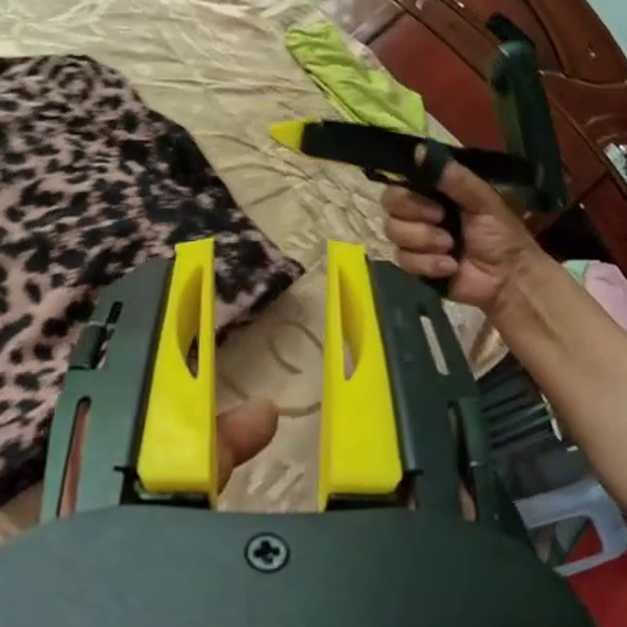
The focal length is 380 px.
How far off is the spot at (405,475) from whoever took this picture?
0.071 metres.
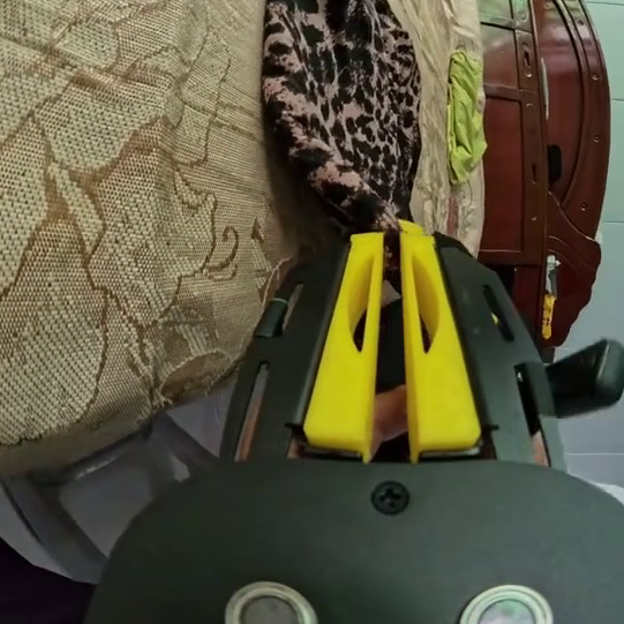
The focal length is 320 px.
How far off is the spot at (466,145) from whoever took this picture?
0.854 metres.
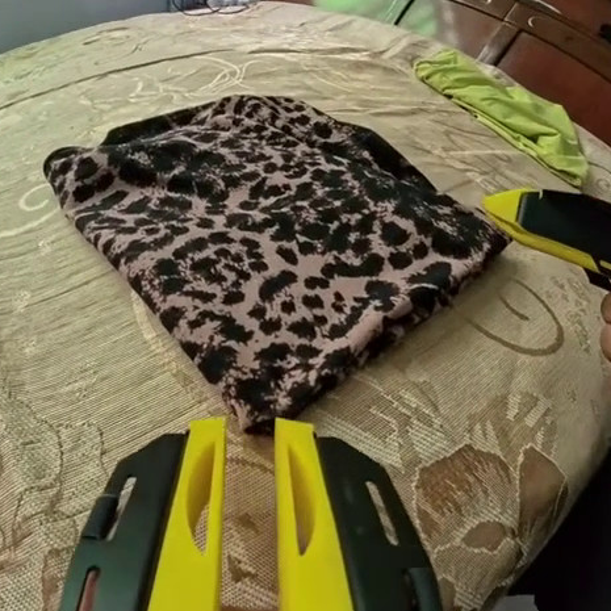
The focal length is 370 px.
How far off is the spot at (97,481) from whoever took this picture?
0.173 metres.
